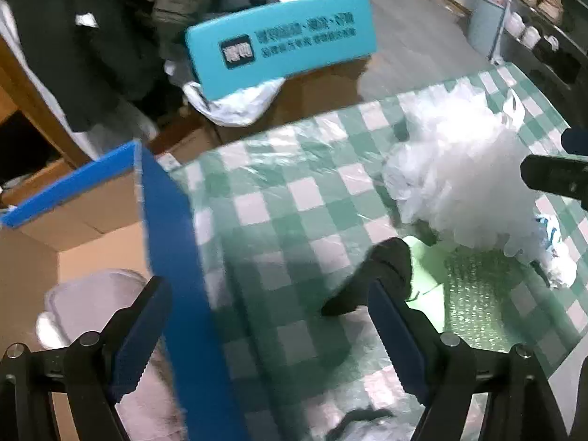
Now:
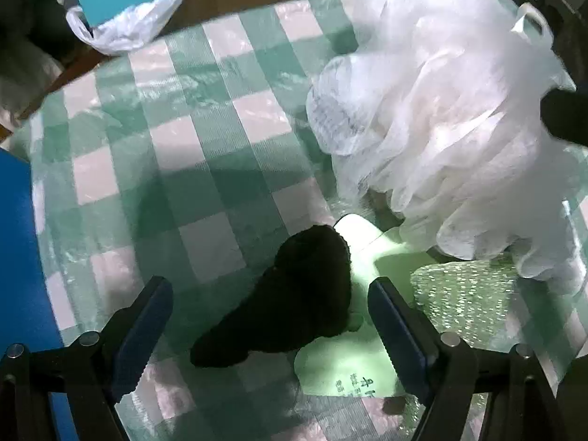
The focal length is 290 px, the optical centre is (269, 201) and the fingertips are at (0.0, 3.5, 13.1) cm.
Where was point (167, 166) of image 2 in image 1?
[301, 206]
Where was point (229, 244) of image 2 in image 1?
[341, 252]
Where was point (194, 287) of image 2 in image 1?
[320, 277]
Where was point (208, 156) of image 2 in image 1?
[326, 202]
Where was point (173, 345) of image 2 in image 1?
[306, 311]
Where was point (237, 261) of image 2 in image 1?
[345, 262]
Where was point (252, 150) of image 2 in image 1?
[351, 199]
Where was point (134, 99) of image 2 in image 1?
[275, 163]
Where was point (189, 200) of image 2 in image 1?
[316, 226]
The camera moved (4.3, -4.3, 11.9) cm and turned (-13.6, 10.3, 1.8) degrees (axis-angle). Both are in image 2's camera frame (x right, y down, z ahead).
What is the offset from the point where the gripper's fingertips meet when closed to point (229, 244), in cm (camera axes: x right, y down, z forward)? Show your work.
Match in image 1: (341, 252)
Lens distortion: small
Without the rotation = (341, 252) rotated by (13.6, -10.3, -1.8) degrees = (287, 181)
Shift in y = 181 − 244 = -63 px
Pixels from centre = 181 − 201 = -20 px
Depth = (focal length × move down − pixels from centre × move ahead) / shift = (290 × (-4.3) − (-20) × 11.9) / (-63) = (-1247 − (-238)) / (-63) = -1009 / (-63) = 16.0 cm
Right of the camera = (x − centre x) × depth / focal length = (229 − 269) × 16.0 / 290 = -2.2 cm
Down from the camera = (y − centre y) × depth / focal length = (244 − 201) × 16.0 / 290 = 2.4 cm
From the fingertips = (right, down, depth) − fingertips = (-2.2, 2.4, 16.0) − (0.0, 3.5, 13.1) = (-2.2, -1.1, 2.9) cm
Between the fingers? no
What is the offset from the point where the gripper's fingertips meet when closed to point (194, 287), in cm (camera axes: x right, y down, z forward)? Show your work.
Match in image 1: (320, 277)
Lens distortion: small
Without the rotation = (320, 277) rotated by (13.6, -10.3, -1.8) degrees = (268, 205)
Shift in y = 205 − 287 = -82 px
Pixels from centre = 205 − 201 = 4 px
Depth = (focal length × move down − pixels from centre × move ahead) / shift = (290 × (-4.3) − 4 × 11.9) / (-82) = (-1247 − 47.6) / (-82) = -1294.6 / (-82) = 15.8 cm
Right of the camera ≈ -4.3 cm
Down from the camera ≈ 5.0 cm
From the fingertips = (right, down, depth) − fingertips = (-4.3, 5.0, 15.8) − (0.0, 3.5, 13.1) = (-4.3, 1.5, 2.7) cm
Between the fingers? no
